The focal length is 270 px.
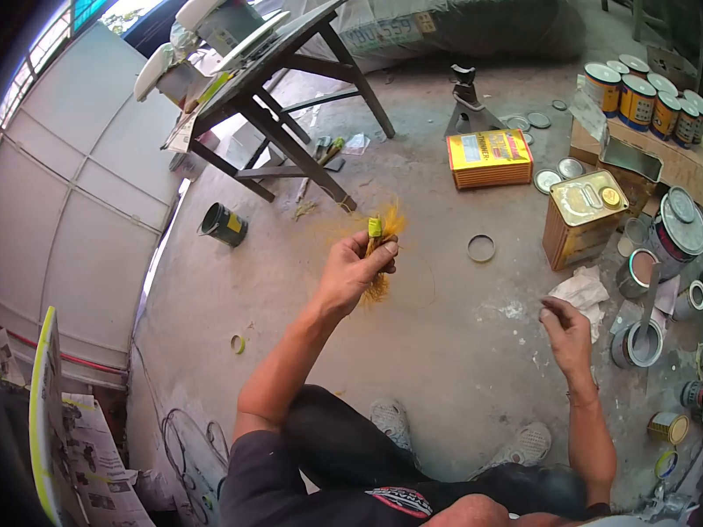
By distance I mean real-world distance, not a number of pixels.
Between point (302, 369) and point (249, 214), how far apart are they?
48.85 inches

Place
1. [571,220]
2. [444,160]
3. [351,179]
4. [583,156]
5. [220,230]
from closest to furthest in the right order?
[571,220], [583,156], [444,160], [351,179], [220,230]

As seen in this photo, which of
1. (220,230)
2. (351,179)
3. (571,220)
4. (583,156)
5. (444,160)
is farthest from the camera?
(220,230)

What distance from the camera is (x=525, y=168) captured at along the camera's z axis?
0.615m

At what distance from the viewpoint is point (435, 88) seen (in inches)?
42.33

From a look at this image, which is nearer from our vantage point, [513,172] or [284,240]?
[513,172]

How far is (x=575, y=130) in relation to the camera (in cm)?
48.8

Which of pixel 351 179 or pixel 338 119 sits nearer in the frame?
pixel 351 179

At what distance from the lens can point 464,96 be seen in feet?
2.204

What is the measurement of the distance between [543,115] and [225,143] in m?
2.760

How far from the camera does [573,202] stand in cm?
37.8

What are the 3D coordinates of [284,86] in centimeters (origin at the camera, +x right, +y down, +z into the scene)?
(-65.3, -159.7, 200.8)

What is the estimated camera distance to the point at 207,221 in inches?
49.07

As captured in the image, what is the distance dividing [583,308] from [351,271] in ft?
1.904

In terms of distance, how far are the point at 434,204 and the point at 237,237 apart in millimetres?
985

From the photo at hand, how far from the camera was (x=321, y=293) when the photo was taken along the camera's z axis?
0.319 m

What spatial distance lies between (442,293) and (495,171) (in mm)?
383

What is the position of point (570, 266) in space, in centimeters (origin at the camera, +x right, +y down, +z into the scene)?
(58.2, 0.4, 54.6)

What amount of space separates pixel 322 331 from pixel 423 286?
1.538 feet

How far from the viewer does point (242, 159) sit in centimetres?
136.1

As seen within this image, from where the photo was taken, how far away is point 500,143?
659 millimetres

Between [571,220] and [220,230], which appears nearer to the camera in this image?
[571,220]

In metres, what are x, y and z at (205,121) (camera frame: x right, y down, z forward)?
(-0.382, -0.360, 0.546)
